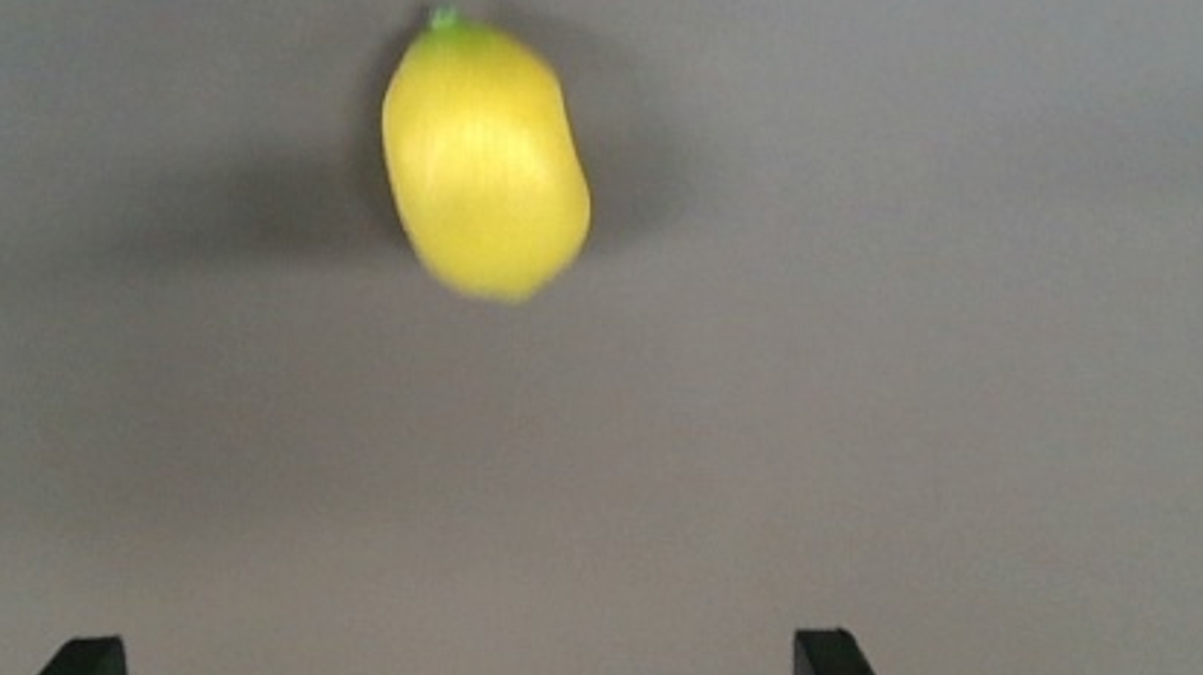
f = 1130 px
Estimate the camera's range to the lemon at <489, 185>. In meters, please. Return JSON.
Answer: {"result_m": 0.336}
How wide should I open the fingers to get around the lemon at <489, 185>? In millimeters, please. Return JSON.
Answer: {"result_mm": 57}
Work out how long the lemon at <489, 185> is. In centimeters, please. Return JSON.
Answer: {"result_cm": 9.7}
